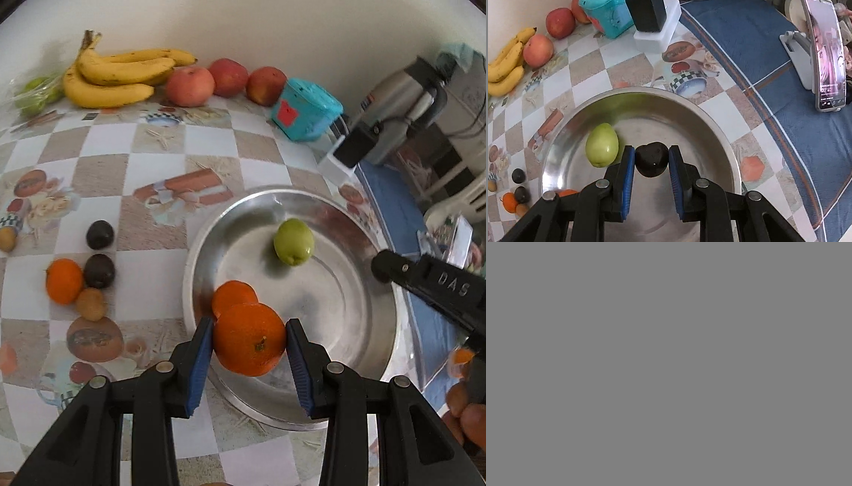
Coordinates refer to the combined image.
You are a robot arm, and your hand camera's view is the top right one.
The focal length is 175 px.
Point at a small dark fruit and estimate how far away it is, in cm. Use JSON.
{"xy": [651, 158], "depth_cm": 11.7}
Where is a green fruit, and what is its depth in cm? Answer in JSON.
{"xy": [601, 148], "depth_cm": 17.8}
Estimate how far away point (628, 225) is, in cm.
16.5
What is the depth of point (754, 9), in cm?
26.2
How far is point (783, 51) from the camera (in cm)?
21.1
